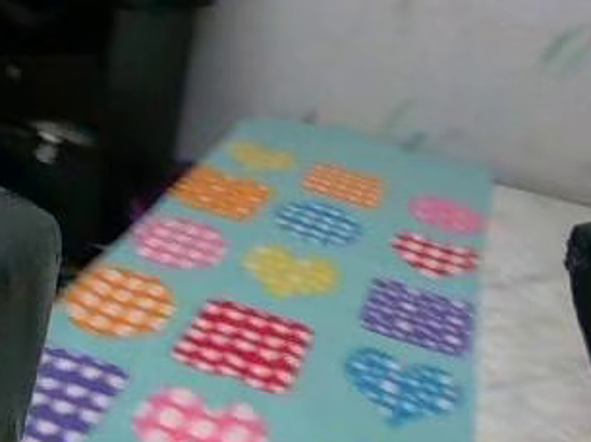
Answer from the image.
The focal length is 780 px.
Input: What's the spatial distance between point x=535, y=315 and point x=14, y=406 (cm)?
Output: About 104.5 centimetres, straight-line.
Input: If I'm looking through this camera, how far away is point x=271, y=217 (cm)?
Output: Its depth is about 115.1 centimetres.
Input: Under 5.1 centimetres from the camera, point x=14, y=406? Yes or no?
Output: no
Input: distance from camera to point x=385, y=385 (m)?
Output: It's roughly 0.850 metres from the lens.
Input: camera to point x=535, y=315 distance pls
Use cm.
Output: About 106.4 centimetres.
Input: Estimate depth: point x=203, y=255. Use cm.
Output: 101.1 centimetres or so.
